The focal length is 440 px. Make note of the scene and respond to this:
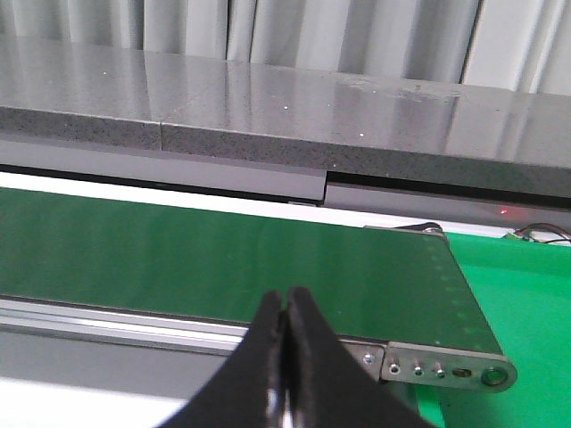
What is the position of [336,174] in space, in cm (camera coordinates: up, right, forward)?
(4.0, 7.3, 59.4)

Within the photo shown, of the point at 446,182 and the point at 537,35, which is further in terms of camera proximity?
the point at 537,35

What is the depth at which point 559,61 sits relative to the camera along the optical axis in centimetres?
105.3

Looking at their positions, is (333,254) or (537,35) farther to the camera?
(537,35)

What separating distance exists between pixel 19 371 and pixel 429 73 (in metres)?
1.06

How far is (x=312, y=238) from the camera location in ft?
1.26

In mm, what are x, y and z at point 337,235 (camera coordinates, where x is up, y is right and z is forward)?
(-29, 49, 393)

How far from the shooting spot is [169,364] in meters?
0.32

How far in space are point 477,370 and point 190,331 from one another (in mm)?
182

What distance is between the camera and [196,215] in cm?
40.4

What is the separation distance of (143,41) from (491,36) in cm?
84.2

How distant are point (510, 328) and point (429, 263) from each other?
0.376 ft

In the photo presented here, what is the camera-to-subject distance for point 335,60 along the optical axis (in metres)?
1.07

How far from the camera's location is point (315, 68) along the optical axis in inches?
43.55

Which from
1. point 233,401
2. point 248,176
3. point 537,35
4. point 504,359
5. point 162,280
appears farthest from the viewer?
point 537,35

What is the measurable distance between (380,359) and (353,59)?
0.95 metres

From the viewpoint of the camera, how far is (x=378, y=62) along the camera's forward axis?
1.09 meters

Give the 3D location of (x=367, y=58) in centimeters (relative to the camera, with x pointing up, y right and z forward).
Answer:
(36.4, 21.2, 110.6)

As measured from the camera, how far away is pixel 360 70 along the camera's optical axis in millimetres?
1119

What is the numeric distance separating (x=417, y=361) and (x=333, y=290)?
0.07 meters

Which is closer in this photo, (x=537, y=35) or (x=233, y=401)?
(x=233, y=401)

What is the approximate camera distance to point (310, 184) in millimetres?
592

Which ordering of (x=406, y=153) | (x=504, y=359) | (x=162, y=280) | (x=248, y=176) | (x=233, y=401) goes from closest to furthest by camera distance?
(x=233, y=401) < (x=504, y=359) < (x=162, y=280) < (x=406, y=153) < (x=248, y=176)
